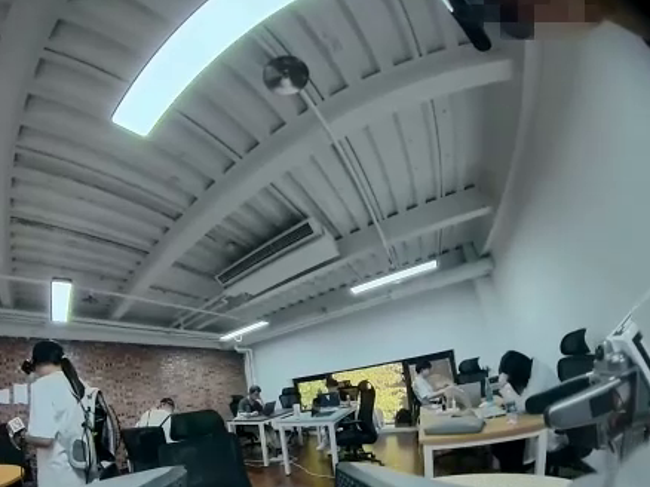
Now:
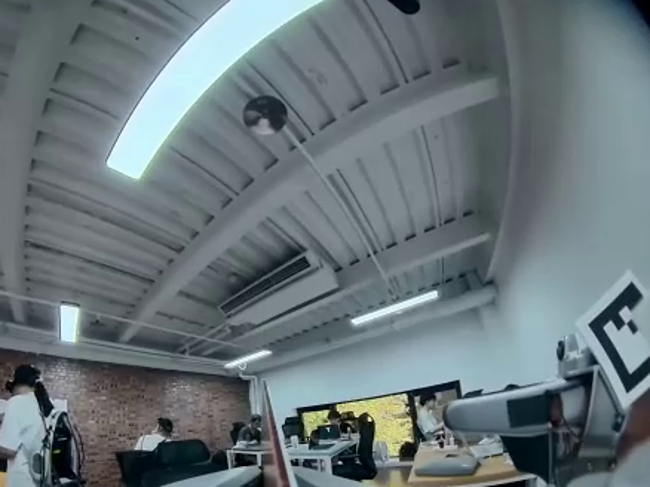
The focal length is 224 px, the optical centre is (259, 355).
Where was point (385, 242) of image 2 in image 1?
[386, 211]
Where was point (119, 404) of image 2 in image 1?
[115, 383]
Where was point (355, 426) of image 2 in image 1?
[354, 394]
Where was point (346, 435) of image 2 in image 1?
[345, 403]
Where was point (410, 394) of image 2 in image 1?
[405, 363]
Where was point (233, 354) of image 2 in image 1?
[229, 326]
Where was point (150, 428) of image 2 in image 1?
[148, 405]
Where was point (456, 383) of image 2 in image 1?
[450, 353]
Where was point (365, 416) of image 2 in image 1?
[365, 383]
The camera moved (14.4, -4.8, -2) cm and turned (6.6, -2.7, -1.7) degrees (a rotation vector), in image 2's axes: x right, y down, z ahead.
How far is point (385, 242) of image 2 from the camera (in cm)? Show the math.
Same point in image 1: (386, 211)
Lens distortion: too large to triangulate
Depth ≈ 222.2 cm
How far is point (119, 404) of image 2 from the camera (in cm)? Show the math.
Same point in image 1: (115, 383)
Lens distortion: too large to triangulate
Depth ≈ 356.6 cm
